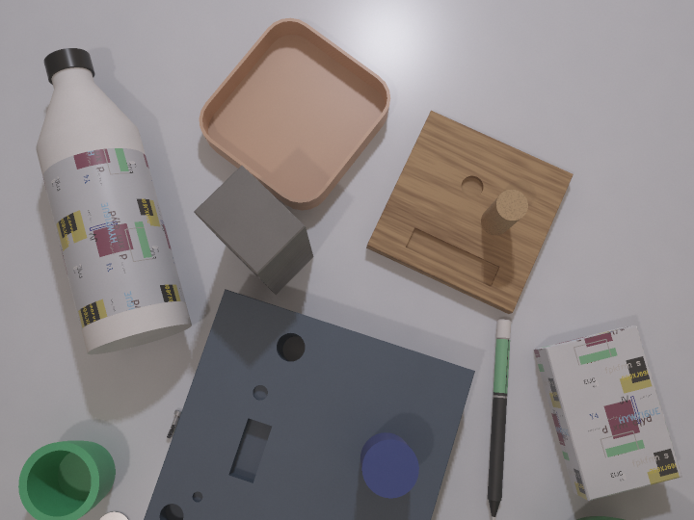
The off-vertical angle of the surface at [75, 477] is 90°.
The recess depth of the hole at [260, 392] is 0.5 cm.
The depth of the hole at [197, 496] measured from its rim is 0.4 cm.
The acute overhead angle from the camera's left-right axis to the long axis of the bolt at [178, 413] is 69°.
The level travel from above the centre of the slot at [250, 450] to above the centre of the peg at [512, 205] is 21.7 cm.
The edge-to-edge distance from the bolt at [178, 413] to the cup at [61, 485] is 3.8 cm.
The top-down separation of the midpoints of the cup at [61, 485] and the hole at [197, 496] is 8.5 cm.
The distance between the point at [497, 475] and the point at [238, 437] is 17.1 cm.
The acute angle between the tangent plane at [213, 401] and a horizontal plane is 0°.
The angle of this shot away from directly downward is 8°.
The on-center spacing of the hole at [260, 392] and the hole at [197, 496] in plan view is 7.1 cm.
